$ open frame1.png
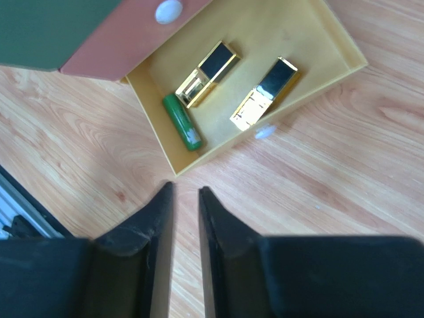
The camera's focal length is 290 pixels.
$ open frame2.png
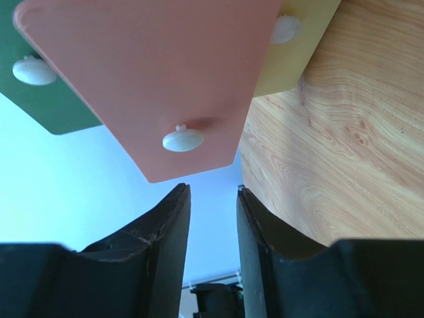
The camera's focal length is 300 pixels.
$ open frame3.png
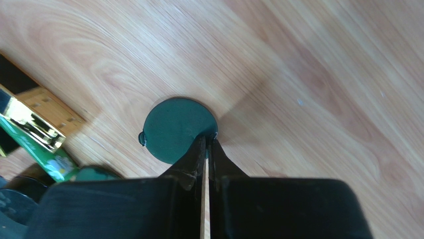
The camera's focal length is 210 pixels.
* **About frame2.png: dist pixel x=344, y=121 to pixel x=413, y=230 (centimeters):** 8.3
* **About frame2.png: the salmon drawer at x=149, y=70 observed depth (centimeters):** 14.9
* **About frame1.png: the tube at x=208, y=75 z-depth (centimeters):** 29.7
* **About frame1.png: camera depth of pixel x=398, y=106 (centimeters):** 25.7
